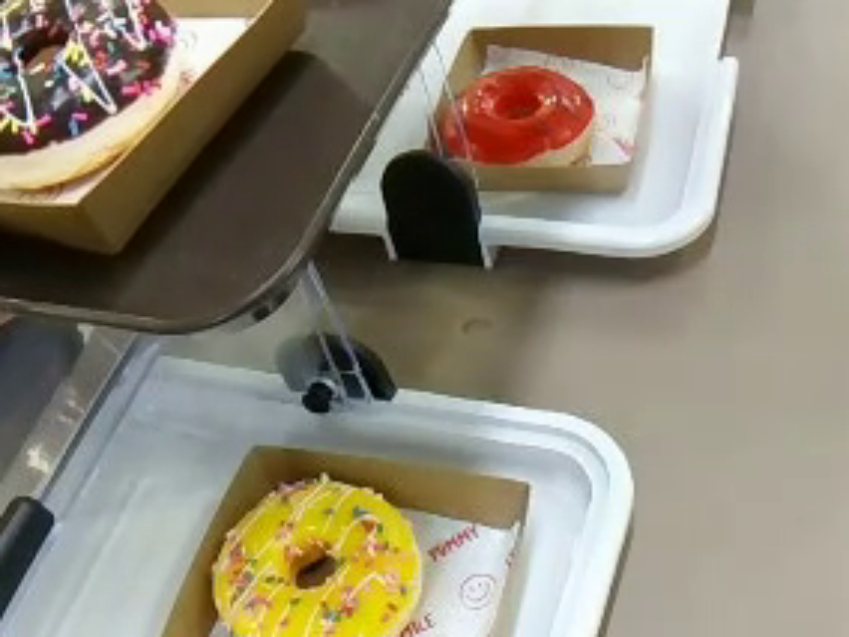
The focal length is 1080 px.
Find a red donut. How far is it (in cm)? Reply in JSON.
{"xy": [524, 118], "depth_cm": 65.7}
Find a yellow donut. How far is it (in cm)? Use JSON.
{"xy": [318, 569], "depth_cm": 47.6}
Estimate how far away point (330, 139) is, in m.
0.33
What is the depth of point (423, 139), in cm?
67.9
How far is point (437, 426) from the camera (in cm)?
51.8
